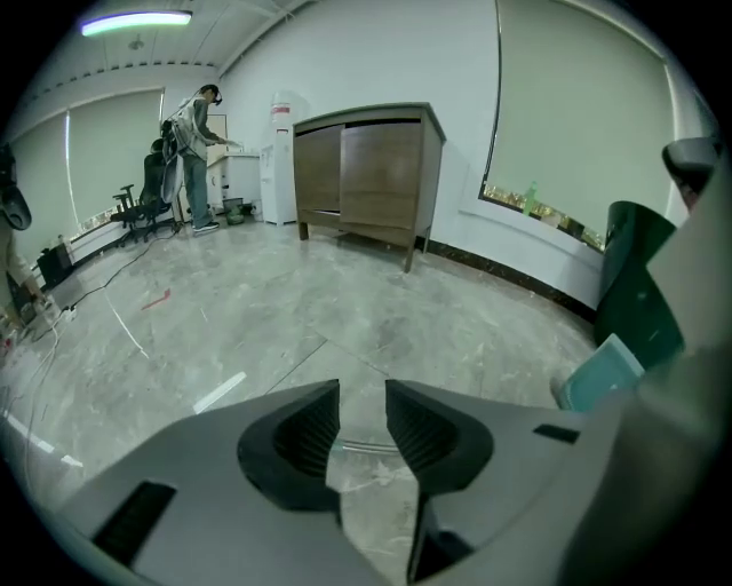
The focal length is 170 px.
Prompt: Please report the distance between the lens and point x=403, y=181. Roughly is fine.
Response: Relative to the camera, point x=403, y=181 sits at a depth of 67 cm.

Prompt: How far away does point x=436, y=379 sit from the point where this was shot? Roughly is fine.
Response: The z-distance from the camera to point x=436, y=379 is 38 cm.

Prompt: Depth estimate for point x=361, y=349, please. Roughly is fine.
Response: The camera depth at point x=361, y=349 is 45 cm.

Prompt: I want to know how far point x=431, y=212 is from the camera. Roughly is fine.
Response: In this image, the depth of point x=431, y=212 is roughly 102 cm.

